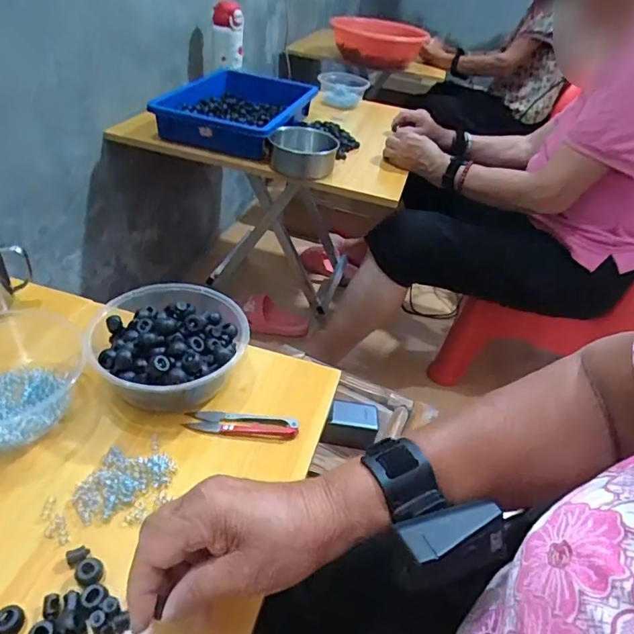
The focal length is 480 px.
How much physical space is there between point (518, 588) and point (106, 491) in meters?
0.299

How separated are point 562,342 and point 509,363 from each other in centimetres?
12.7

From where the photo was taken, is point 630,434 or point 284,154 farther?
point 284,154

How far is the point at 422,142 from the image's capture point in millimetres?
924

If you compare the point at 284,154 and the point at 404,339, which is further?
the point at 404,339

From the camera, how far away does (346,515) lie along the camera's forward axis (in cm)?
29.0

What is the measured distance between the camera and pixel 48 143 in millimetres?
804

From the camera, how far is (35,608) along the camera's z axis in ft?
1.031

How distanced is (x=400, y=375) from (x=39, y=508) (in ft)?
3.205

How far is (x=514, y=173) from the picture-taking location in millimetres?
879

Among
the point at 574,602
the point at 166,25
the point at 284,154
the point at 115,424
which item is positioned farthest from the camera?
the point at 166,25

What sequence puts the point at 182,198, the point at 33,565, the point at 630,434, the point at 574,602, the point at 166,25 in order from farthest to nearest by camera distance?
the point at 182,198, the point at 166,25, the point at 33,565, the point at 630,434, the point at 574,602

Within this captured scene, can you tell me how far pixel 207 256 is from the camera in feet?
4.655

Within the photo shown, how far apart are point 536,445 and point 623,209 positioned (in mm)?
736

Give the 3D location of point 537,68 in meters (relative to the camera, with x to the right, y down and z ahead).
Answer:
(0.763, -0.861, 1.676)

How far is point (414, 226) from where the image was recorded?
0.943 meters

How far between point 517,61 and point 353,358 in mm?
1179

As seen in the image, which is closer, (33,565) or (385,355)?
(33,565)

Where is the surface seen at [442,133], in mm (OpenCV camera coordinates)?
(291, -425, 1124)

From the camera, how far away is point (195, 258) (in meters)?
1.369

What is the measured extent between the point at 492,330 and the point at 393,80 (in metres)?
1.203

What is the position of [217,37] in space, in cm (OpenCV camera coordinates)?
(-22.4, -63.2, 109.6)

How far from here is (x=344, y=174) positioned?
3.230ft
